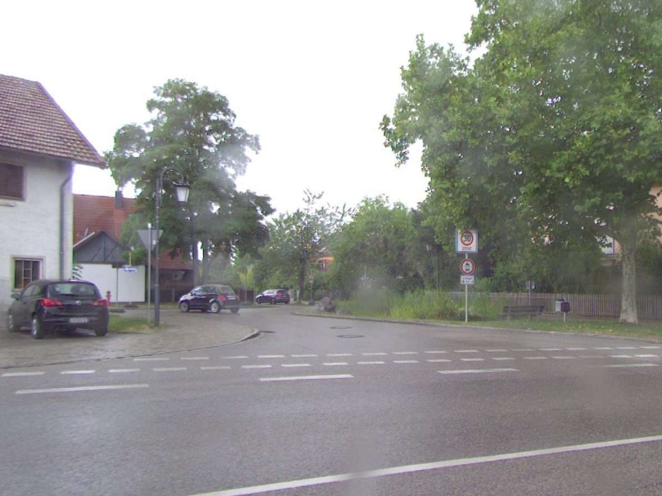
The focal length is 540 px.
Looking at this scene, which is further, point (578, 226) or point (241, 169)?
point (241, 169)

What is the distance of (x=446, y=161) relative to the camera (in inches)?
663

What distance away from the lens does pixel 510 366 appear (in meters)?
8.89

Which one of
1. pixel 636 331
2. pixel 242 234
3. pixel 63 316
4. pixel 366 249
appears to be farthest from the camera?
pixel 366 249

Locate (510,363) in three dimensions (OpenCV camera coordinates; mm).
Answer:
(3132, 1939, 9209)

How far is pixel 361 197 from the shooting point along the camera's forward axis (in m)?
54.7

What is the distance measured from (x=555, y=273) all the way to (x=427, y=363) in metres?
20.0

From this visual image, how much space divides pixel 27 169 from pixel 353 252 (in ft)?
125

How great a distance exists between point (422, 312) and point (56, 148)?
14.6 metres

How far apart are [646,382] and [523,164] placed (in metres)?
8.79

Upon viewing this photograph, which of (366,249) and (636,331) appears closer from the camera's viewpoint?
(636,331)

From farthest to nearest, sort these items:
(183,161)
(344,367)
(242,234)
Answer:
(242,234), (183,161), (344,367)

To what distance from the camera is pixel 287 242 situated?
4254cm

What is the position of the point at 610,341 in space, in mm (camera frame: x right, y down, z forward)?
(6693, 2142, 12486)

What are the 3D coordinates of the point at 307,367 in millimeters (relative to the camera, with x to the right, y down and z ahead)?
(-370, 1852, 8720)

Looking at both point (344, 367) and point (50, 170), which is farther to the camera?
point (50, 170)

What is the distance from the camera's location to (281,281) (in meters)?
63.4

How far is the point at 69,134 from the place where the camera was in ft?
63.9

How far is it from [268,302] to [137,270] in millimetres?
9856

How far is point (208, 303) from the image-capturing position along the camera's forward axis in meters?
28.9

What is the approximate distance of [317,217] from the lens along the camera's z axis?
149 feet

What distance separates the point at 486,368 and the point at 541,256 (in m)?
17.2

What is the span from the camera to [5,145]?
16.7 m
